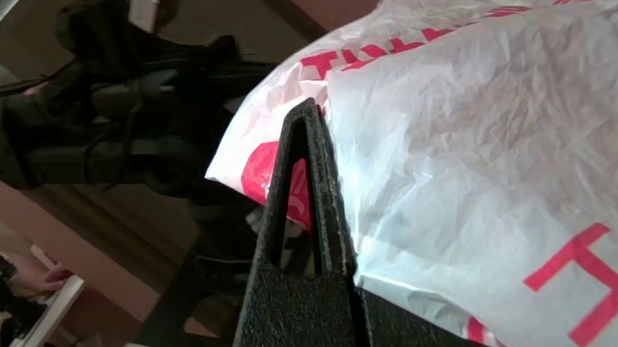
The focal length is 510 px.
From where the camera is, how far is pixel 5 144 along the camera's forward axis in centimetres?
57.5

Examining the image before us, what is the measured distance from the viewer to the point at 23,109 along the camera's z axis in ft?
1.813

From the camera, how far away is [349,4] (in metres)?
0.543

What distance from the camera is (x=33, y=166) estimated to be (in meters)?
0.596
